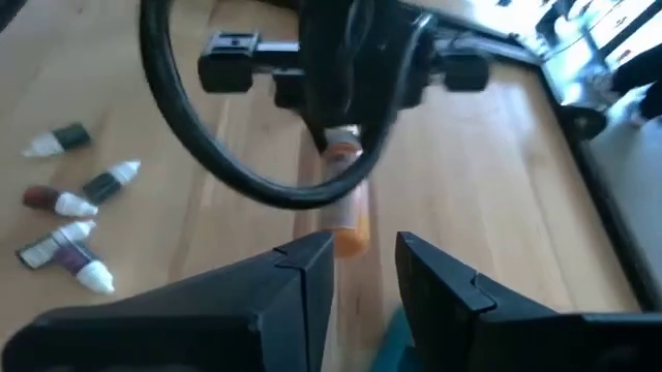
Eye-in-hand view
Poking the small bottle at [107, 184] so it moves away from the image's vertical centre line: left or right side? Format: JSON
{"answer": "right"}
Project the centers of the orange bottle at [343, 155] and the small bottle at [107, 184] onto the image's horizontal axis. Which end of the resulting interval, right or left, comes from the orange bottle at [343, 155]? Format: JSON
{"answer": "right"}
